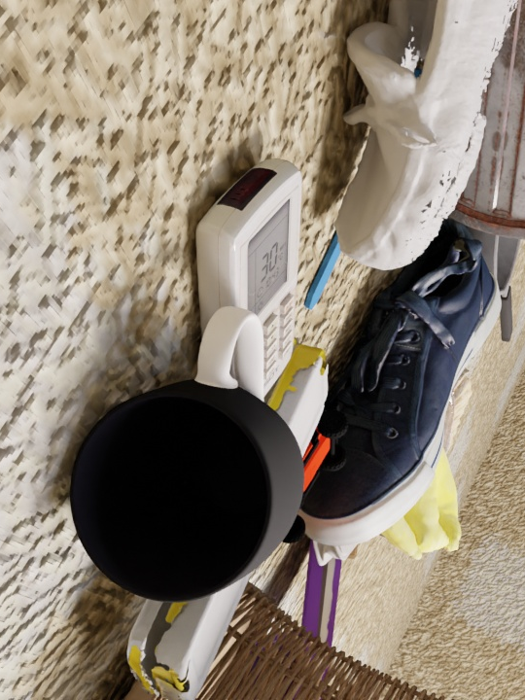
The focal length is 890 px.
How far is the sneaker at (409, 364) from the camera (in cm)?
67.2
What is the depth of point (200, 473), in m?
0.350
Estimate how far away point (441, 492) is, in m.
0.876
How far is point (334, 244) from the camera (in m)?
0.550
